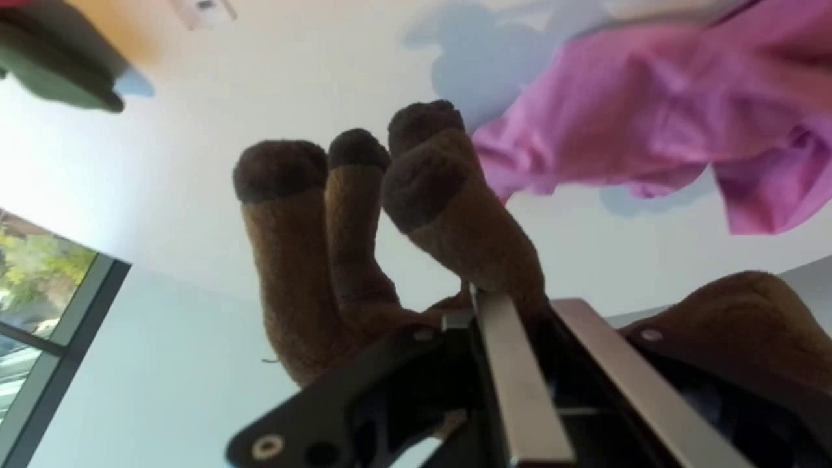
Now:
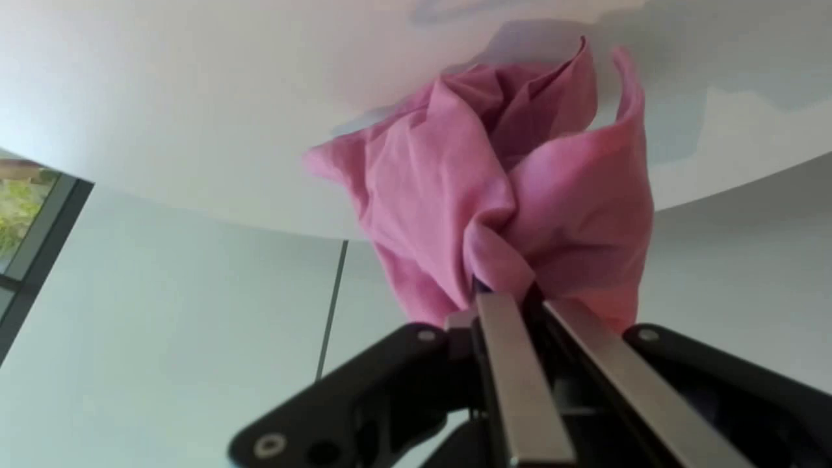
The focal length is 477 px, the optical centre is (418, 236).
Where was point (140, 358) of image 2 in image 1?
[179, 425]
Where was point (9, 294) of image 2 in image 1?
[54, 359]
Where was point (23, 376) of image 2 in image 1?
[66, 441]
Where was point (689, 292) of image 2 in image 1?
hidden
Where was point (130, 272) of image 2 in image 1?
[171, 341]
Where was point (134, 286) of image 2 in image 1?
[174, 354]
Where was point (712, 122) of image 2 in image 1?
[695, 245]
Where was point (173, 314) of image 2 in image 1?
[211, 382]
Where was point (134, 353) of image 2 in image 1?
[174, 420]
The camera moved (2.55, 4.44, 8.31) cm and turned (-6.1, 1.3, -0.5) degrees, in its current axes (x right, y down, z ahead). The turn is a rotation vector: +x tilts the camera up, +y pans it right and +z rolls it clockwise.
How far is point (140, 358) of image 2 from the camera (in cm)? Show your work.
Match in image 1: (179, 425)
Lens distortion: small
Corrected for the turn = (179, 425) rotated by (6.1, -1.3, 0.5) degrees = (173, 368)
Parallax in x = 173 - 140 = 33 px
Pixels from centre = 173 - 418 = -245 px
Depth = (focal length * move right - pixels from centre * move ahead) / parallax = (477 * 2.55 - (-245) * 8.31) / 33 = (1216.35 - (-2035.95)) / 33 = 3252.3 / 33 = 98.6 cm
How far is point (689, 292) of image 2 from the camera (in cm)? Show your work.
Match in image 1: hidden, so can't triangulate
Depth ~ 62.8 cm
